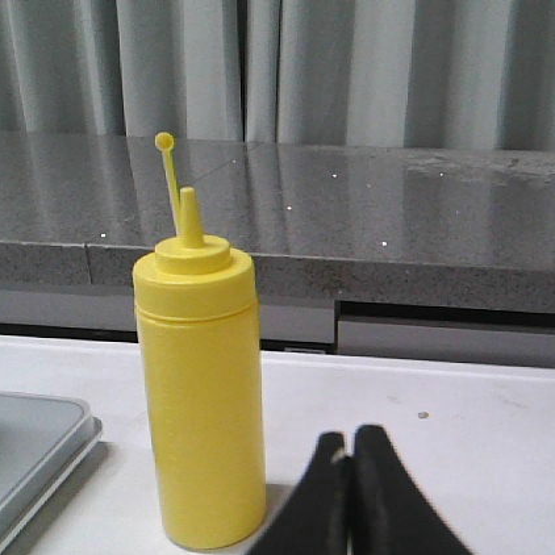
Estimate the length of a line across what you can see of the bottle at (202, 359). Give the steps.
Physical size ≈ 19.6 cm
Edges: (184, 188), (222, 547)
Size in the image = √((222 − 184)² + (547 − 188)²) = 361 px
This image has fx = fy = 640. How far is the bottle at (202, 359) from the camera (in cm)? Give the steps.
Distance = focal length × physical size ÷ size in the image = 640 × 19.6 ÷ 361 = 34.7 cm
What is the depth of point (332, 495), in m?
0.089
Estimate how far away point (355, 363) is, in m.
0.571
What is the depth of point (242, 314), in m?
0.316
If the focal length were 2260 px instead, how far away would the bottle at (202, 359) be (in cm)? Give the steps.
Distance = focal length × physical size ÷ size in the image = 2260 × 19.6 ÷ 361 = 122.7 cm
